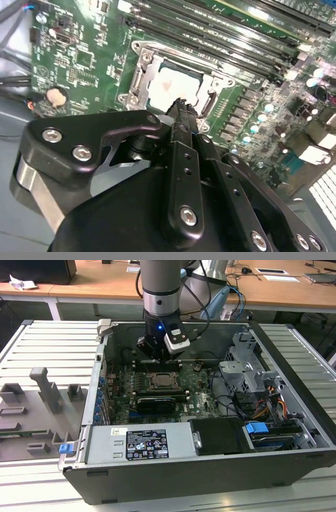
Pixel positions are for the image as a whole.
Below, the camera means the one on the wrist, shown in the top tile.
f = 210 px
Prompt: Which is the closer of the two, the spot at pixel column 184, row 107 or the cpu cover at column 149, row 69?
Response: The spot at pixel column 184, row 107

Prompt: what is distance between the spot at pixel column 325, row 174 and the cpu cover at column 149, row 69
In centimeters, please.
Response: 19.6 cm

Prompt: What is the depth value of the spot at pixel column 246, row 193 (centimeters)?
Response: 10.2 cm

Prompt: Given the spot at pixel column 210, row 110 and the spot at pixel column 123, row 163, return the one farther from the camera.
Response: The spot at pixel column 210, row 110

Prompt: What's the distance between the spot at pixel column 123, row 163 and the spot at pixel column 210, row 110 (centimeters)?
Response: 13.2 cm

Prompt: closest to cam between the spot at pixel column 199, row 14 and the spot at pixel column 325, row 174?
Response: The spot at pixel column 199, row 14

